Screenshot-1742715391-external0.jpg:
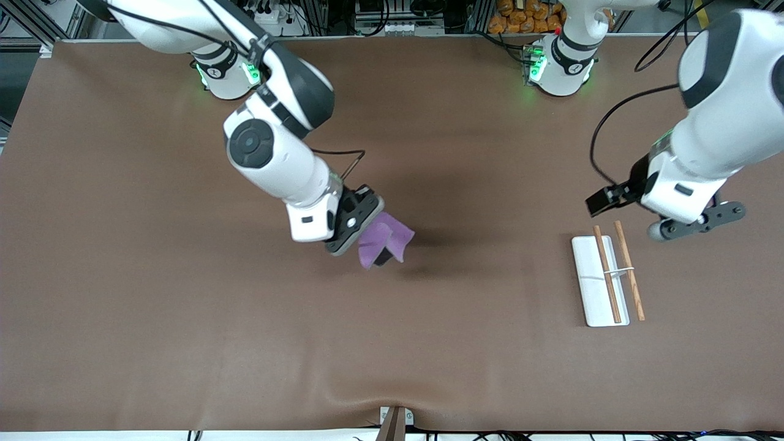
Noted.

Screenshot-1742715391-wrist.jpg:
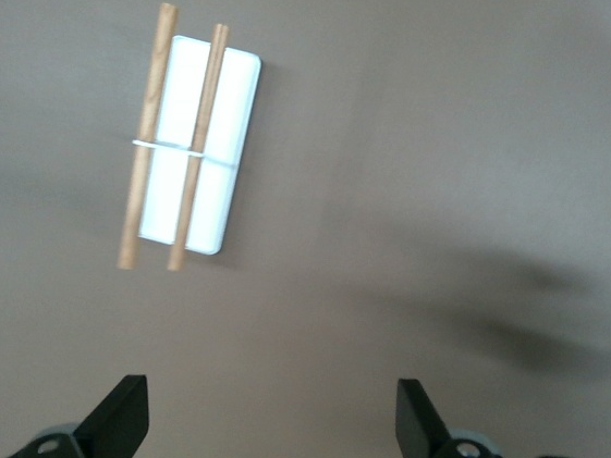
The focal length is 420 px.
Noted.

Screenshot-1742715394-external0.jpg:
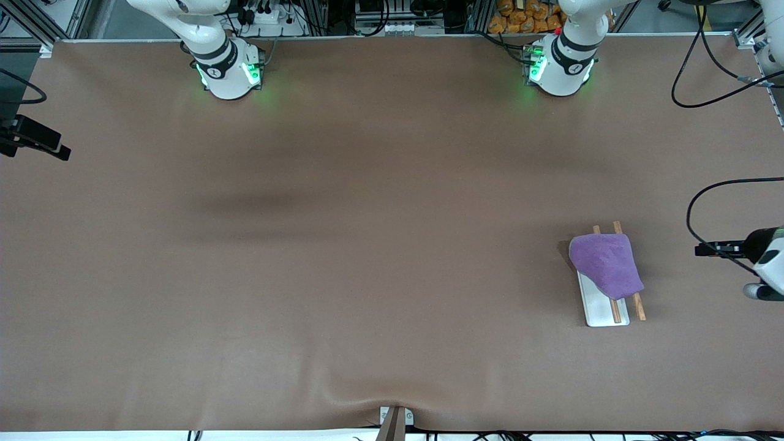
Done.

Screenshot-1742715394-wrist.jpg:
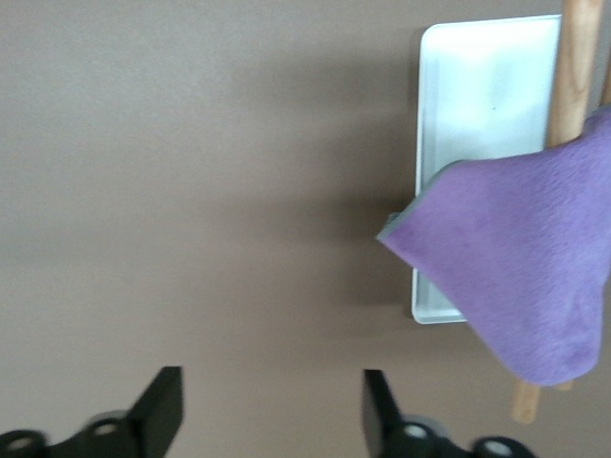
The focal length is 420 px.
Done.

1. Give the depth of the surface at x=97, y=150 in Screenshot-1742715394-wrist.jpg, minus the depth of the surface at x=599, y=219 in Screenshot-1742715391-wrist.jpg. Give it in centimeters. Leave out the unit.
-18.3
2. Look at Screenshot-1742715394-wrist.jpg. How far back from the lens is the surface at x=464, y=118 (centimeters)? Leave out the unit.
32.1
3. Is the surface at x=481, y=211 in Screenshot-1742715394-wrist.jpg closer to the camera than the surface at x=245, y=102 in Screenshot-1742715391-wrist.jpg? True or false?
True.
